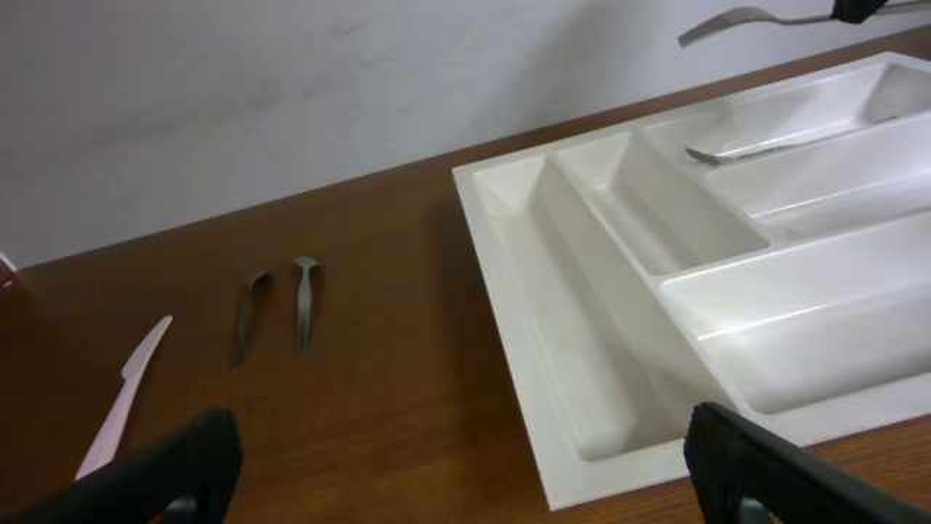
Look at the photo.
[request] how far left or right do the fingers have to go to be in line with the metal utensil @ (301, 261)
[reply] left: 167 millimeters
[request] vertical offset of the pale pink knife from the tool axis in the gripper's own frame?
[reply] down: 193 millimeters
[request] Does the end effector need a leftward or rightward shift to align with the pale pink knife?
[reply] left
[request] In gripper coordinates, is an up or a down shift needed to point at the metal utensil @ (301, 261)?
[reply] down
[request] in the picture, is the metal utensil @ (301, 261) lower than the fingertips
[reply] no
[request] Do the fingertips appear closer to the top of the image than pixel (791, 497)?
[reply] yes
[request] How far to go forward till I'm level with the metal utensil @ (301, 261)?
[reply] approximately 357 millimeters
